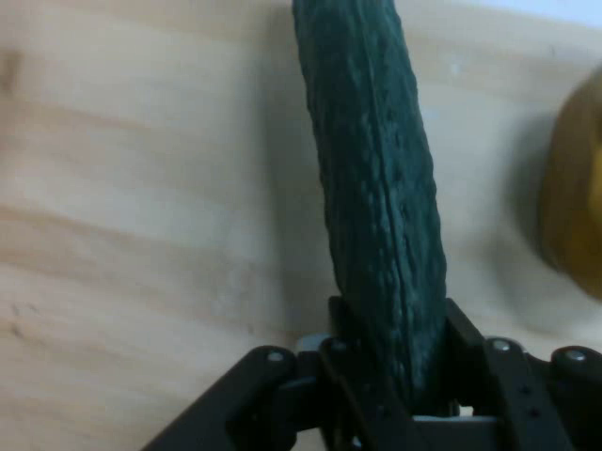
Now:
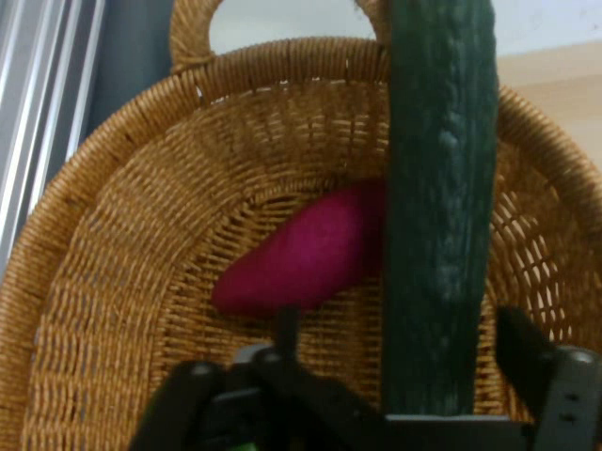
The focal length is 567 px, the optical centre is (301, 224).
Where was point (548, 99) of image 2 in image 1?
out of view
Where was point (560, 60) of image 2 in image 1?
out of view
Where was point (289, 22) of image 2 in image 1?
out of view
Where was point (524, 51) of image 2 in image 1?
out of view
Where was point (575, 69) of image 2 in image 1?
out of view
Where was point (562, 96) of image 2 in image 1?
out of view
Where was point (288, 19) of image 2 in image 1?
out of view
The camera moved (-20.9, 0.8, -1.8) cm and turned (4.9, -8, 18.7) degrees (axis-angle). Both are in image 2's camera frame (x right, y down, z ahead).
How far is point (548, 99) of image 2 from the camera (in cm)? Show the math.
Match in image 1: out of view, so can't triangulate
Depth ≈ 29.6 cm
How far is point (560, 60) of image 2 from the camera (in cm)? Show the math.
Match in image 1: out of view, so can't triangulate
Depth ≈ 30.0 cm
